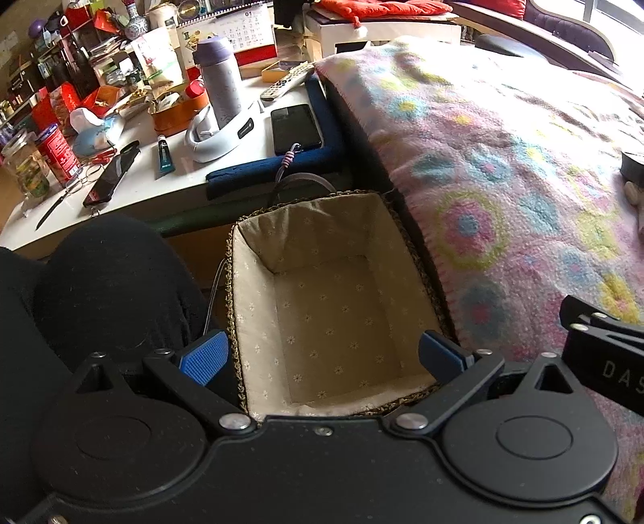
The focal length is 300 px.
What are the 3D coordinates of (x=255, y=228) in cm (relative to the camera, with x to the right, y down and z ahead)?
(-8.0, -3.9, 33.9)

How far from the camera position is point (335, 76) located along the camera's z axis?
0.506 meters

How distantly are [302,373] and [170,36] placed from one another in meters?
0.851

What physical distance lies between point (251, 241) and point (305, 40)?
0.874 meters

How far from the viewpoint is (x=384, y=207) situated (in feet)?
1.047

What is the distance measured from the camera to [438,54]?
17.97 inches

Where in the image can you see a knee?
[113,278]

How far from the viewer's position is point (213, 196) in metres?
0.436

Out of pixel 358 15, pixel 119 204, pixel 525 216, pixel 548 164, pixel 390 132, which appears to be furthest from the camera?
pixel 358 15

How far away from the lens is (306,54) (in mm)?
710

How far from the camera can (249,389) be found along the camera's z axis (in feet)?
0.761

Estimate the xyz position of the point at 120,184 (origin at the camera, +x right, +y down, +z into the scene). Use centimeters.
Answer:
(-39.1, -15.0, 46.2)

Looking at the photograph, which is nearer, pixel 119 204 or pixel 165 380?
pixel 165 380

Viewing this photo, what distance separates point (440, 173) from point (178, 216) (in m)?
0.405

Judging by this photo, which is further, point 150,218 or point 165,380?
point 150,218

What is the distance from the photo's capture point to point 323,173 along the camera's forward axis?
0.441 meters

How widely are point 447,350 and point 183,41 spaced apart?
0.870 m

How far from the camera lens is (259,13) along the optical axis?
1.885 feet
